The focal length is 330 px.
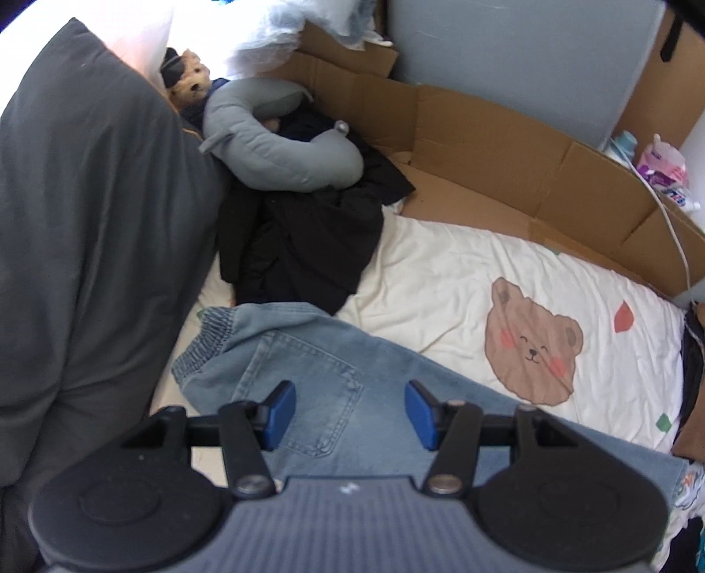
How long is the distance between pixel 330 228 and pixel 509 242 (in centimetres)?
34.8

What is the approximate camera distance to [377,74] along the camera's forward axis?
49.5cm

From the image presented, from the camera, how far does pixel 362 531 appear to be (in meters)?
0.048

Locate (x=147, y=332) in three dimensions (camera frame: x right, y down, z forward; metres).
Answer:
(-0.331, 0.037, 0.440)

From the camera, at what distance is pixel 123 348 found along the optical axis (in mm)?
402

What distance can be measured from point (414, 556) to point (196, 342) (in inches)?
18.82

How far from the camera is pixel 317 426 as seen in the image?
16.43 inches

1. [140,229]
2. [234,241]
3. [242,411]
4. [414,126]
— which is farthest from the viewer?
[414,126]

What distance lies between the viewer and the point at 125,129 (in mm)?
310

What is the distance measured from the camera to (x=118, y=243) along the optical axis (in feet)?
1.192

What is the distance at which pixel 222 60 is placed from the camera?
439 mm

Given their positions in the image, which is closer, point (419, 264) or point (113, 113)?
point (113, 113)

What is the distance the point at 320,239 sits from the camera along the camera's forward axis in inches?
19.32

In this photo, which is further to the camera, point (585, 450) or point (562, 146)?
point (562, 146)

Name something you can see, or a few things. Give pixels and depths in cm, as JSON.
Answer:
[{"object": "dark grey duvet", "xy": [88, 221], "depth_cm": 31.3}, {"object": "grey neck pillow", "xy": [282, 146], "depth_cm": 43.9}, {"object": "cream bear-print sheet", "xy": [441, 273], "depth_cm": 55.6}, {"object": "black garment", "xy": [309, 238], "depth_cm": 48.9}]

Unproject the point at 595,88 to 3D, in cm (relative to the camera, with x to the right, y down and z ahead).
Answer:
(40.7, -37.7, 35.2)

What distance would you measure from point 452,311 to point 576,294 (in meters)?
0.271

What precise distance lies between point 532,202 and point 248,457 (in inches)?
27.87
